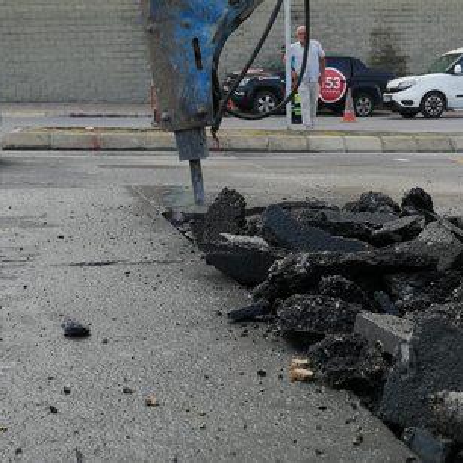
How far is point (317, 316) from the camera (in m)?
3.38
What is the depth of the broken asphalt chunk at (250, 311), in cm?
373.2
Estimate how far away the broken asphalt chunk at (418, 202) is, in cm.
569.9
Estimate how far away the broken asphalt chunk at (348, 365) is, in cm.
302.0
